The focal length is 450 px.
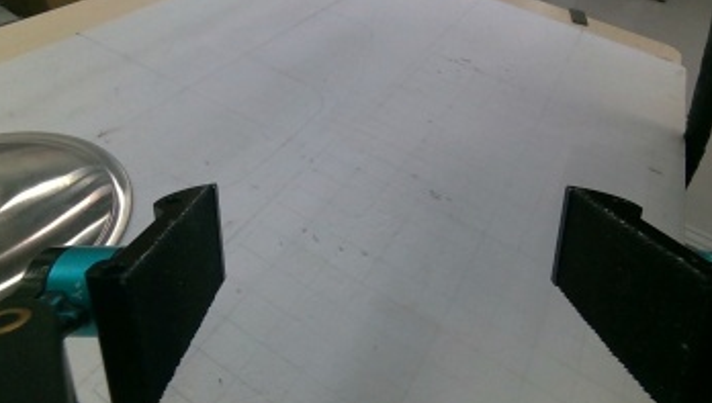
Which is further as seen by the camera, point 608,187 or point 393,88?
point 393,88

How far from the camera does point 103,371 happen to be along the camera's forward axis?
0.659 ft

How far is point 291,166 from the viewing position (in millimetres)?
308

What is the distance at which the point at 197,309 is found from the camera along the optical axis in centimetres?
9.1

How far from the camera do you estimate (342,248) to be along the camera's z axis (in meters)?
0.268

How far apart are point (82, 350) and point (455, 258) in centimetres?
20.4

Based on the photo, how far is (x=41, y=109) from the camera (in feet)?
1.017

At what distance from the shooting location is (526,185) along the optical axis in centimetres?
33.2

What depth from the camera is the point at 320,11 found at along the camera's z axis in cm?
47.7

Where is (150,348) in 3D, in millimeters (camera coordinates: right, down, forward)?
(-33, 24, 72)

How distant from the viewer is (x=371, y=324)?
237 mm

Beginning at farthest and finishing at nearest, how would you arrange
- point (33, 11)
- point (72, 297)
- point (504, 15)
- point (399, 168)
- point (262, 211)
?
point (33, 11) > point (504, 15) > point (399, 168) > point (262, 211) > point (72, 297)

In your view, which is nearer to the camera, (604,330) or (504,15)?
(604,330)

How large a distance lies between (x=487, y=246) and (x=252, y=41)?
0.285m

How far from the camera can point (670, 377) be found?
0.070 m

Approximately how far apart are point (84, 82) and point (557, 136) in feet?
1.271

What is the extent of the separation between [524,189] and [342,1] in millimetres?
312

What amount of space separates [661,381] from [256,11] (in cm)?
47.2

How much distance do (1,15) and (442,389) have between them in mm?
1961

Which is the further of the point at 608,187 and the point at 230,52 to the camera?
the point at 230,52

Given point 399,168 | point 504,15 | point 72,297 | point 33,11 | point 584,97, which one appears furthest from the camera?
point 33,11

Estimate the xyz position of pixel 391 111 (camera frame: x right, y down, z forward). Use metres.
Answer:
(0.030, -0.075, 0.369)

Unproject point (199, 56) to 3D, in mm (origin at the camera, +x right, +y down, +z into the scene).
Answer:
(-138, -128, 384)
